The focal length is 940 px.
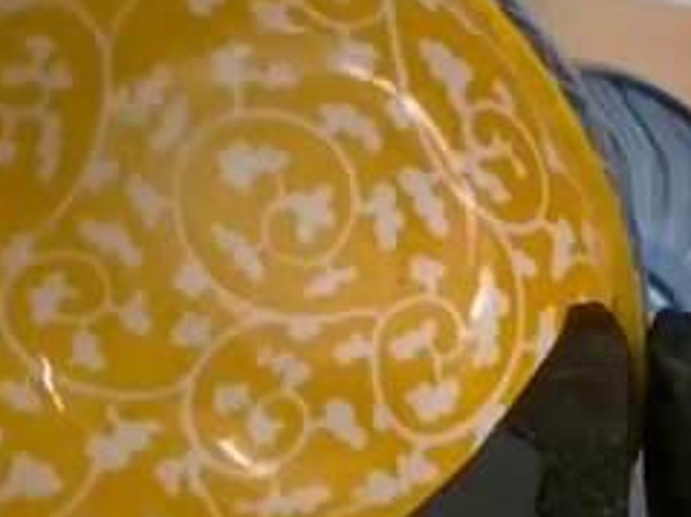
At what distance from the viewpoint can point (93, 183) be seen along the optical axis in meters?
0.16

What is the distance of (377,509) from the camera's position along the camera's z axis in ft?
0.48

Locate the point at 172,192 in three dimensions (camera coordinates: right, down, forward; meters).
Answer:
(-0.027, -0.011, 0.160)

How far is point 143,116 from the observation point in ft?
0.51

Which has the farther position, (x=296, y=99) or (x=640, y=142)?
(x=640, y=142)

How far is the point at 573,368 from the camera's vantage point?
0.09m

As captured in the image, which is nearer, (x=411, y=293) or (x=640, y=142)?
(x=411, y=293)

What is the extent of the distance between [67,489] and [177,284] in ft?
0.11

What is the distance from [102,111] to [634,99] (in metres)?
0.15

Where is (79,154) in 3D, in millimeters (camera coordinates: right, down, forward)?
(-41, -17, 159)

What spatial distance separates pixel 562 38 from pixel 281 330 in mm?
211

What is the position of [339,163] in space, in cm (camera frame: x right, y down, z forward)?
(0.0, -1.5, 15.1)

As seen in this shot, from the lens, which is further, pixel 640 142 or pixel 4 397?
pixel 640 142

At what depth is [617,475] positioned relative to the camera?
6.5cm

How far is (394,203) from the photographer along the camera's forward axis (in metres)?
0.15

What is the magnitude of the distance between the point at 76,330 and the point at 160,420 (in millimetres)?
20

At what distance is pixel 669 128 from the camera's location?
235 mm

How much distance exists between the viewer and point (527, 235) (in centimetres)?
13.5

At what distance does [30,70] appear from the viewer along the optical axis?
0.15 m
